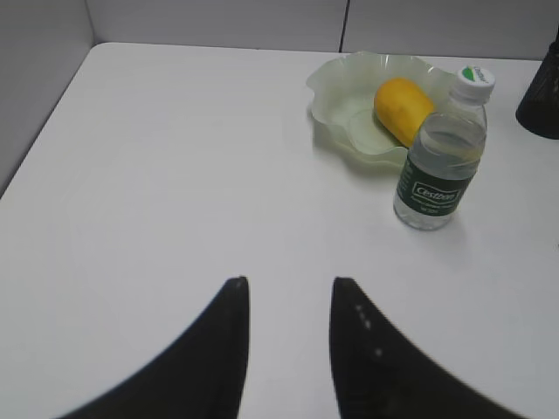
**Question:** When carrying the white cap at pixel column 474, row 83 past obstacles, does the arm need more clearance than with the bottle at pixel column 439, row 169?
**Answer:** No

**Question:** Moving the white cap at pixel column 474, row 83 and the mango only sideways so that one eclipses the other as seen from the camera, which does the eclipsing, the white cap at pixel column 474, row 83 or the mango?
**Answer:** The white cap

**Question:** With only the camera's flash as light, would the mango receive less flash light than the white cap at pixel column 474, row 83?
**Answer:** Yes

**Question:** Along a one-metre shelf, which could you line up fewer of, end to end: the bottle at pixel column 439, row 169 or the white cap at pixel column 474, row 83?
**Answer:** The bottle

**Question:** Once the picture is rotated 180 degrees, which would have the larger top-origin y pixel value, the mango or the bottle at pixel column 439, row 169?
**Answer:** The mango

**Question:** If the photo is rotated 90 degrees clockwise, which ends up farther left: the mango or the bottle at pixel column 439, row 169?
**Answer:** The bottle

